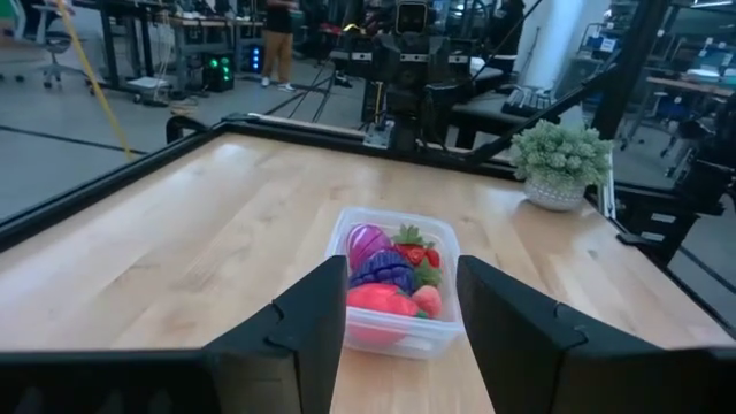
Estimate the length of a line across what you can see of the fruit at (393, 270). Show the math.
Actual span ≈ 5.0 cm
Edge pixels: (359, 267), (414, 273)
Span in pixels = √((414 - 359)² + (273 - 267)²) = 55 px
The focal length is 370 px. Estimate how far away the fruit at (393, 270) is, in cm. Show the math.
Depth = focal length · actual span / span in pixels = 370 · 5.0 / 55 = 33.6 cm
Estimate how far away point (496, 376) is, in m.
0.08
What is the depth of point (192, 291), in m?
0.33
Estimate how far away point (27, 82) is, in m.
3.73
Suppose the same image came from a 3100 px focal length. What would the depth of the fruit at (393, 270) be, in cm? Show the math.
Depth = focal length · actual span / span in pixels = 3100 · 5.0 / 55 = 281.8 cm
